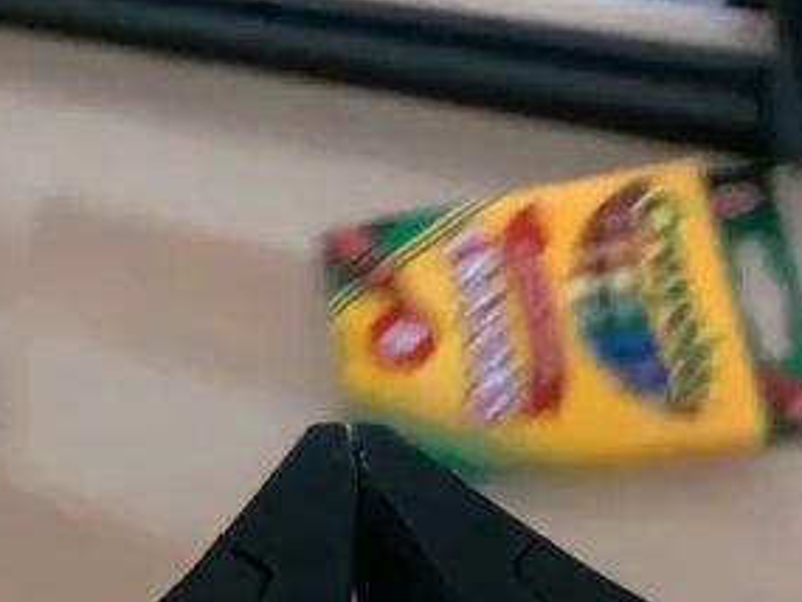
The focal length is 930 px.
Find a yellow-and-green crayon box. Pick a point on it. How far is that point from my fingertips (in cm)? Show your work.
Where the fingertips would meet: pixel (364, 476), depth ≈ 10.9 cm
Yellow-and-green crayon box: pixel (572, 319), depth ≈ 22.5 cm
Ahead = object depth − fingertip depth = 22.5 − 10.9 = 11.6 cm
Right of the fingertips ≈ 6.2 cm
Down from the fingertips ≈ -1.9 cm
Straight-line distance = √(ahead² + right² + down²) = √(11.6² + 6.2² + (-1.9)²) = 13.3 cm
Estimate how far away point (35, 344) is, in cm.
27.7
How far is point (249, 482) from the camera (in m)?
0.25
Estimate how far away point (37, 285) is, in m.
0.28
